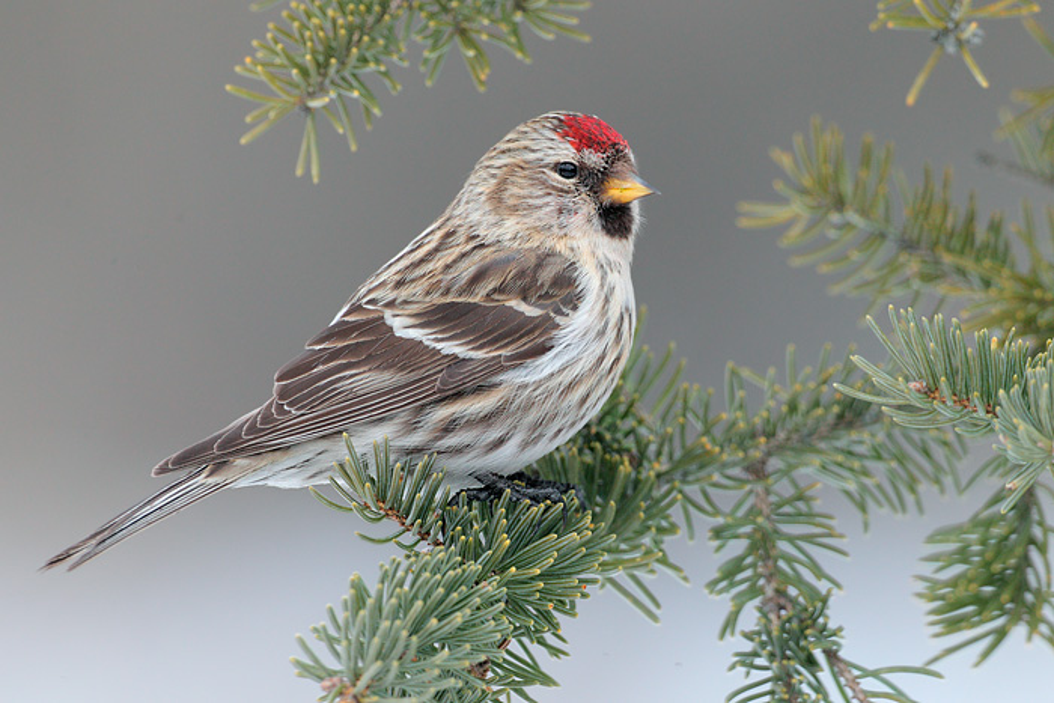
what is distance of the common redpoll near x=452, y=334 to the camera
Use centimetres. 25.4
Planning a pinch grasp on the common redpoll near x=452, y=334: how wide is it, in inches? 1.6
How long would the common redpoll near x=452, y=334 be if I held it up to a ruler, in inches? 4.8
